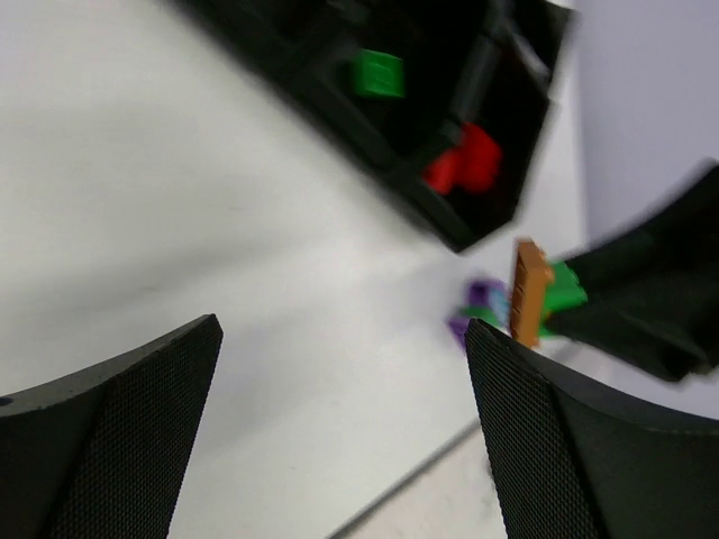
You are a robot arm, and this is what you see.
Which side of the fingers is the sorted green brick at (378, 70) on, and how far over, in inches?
0.7 inches right

